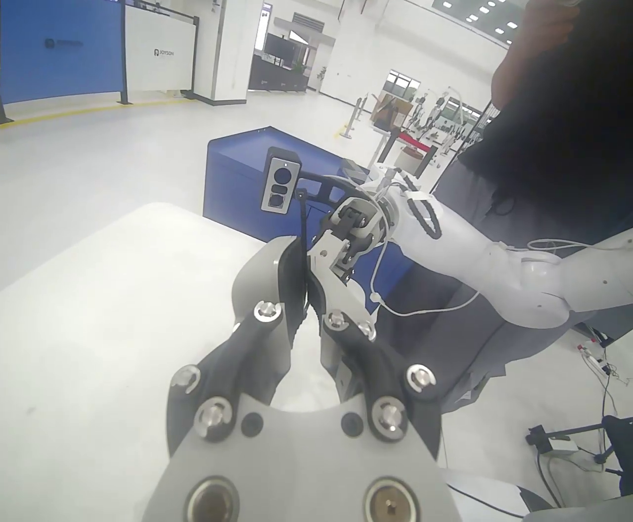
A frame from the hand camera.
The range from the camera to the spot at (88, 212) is 1.4 metres.
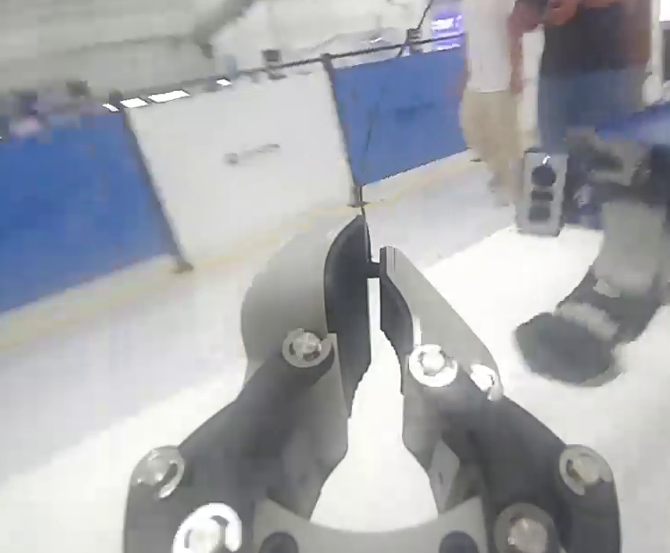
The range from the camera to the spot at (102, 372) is 2.1 metres.
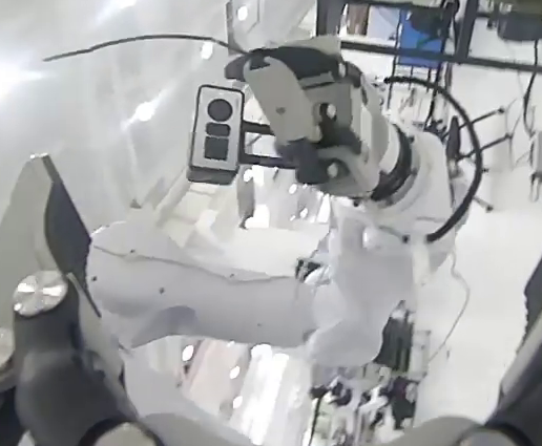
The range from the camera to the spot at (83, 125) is 5.0 metres.
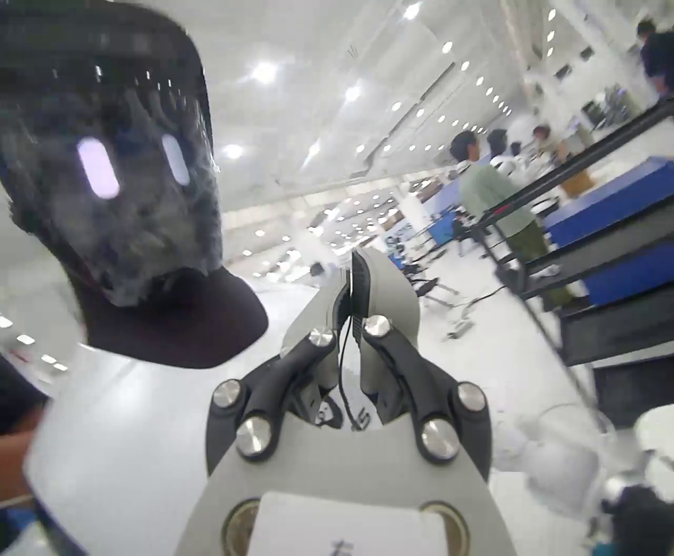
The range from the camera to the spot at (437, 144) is 5.9 metres.
